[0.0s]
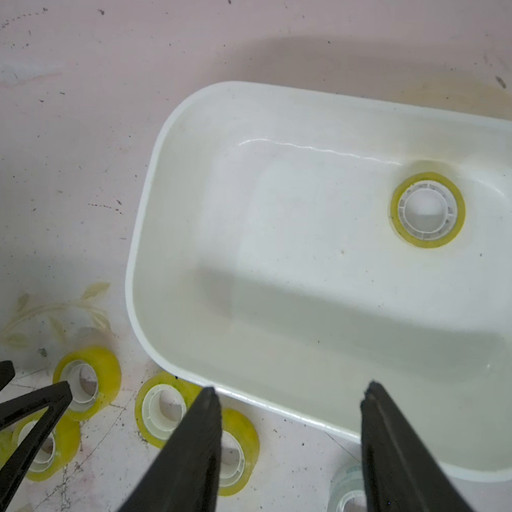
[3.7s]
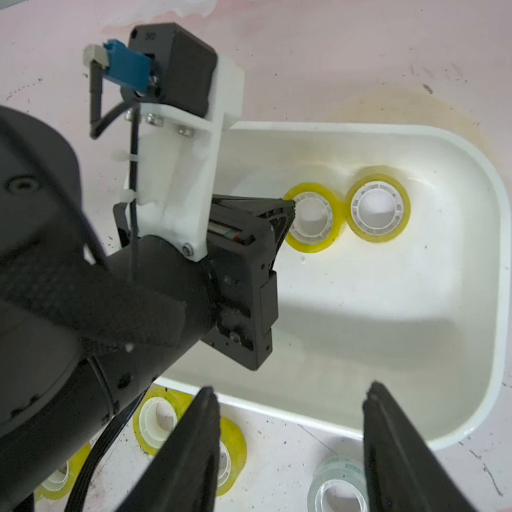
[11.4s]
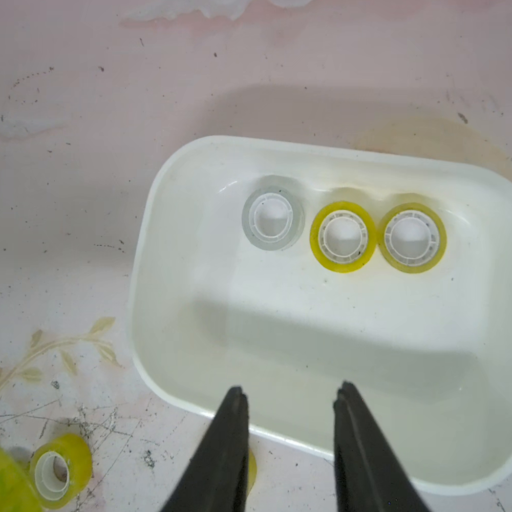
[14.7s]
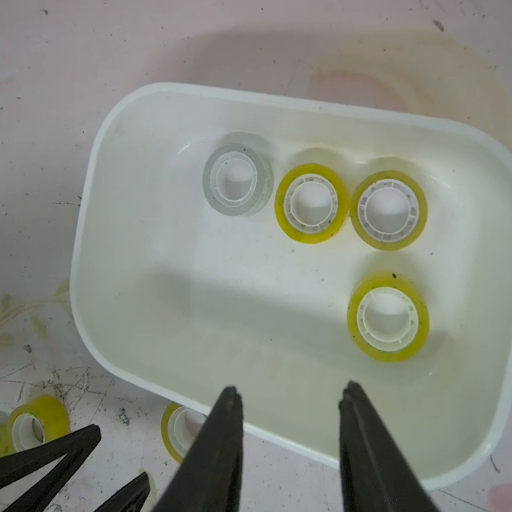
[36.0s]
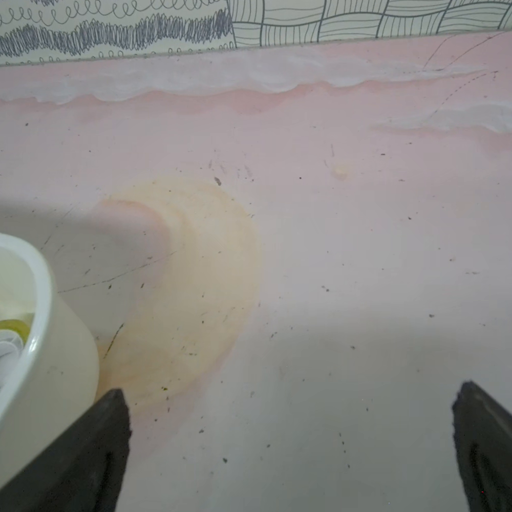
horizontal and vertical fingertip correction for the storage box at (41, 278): 98mm to the left and 3mm up
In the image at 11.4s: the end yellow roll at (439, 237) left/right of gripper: right
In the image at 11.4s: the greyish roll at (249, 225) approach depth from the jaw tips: 184mm
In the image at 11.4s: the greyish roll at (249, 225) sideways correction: 33mm to the left
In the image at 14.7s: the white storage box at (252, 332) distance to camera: 253mm
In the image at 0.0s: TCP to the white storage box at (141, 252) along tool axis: 127mm
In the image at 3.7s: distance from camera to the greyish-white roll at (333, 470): 243mm
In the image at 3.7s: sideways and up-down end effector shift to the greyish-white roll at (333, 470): 32mm to the right and 176mm down
